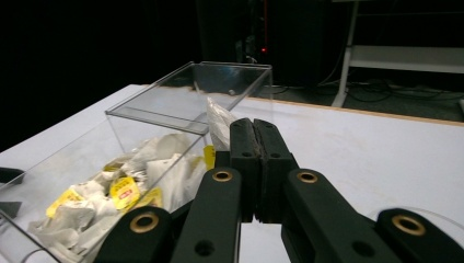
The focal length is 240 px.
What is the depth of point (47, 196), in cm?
25.8
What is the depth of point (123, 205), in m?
0.252
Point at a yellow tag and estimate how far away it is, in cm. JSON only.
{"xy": [125, 193], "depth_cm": 25.9}
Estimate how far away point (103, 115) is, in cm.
55.4
